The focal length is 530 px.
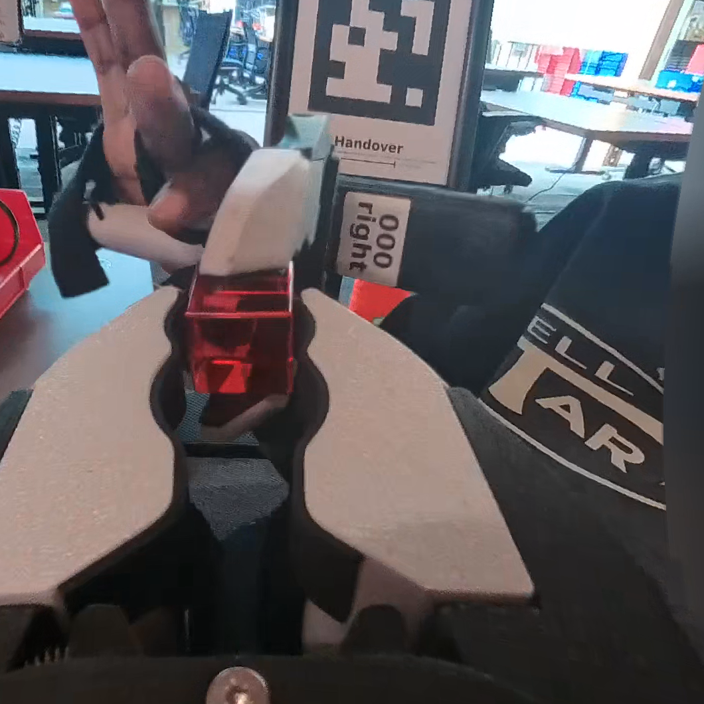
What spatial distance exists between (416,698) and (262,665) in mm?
15

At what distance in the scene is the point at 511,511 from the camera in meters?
0.08

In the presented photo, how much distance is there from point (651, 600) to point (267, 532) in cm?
33.5

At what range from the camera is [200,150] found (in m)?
0.16

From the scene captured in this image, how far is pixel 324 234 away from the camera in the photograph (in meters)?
0.20

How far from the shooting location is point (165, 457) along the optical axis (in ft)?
0.25

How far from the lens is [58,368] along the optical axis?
0.293 feet

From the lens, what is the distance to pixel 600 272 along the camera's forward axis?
302 millimetres

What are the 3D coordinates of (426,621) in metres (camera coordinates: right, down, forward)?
(0.008, 0.031, 0.067)

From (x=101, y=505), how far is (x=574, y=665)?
0.189 feet

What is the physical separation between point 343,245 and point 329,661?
0.697 feet

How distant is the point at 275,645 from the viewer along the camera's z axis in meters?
0.30

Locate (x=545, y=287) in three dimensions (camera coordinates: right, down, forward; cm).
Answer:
(10.4, -3.8, 33.2)

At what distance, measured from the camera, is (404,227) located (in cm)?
24.0

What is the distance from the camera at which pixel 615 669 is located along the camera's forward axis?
63 millimetres

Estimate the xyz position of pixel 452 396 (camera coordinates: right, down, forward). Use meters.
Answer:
(0.016, 0.007, 0.098)
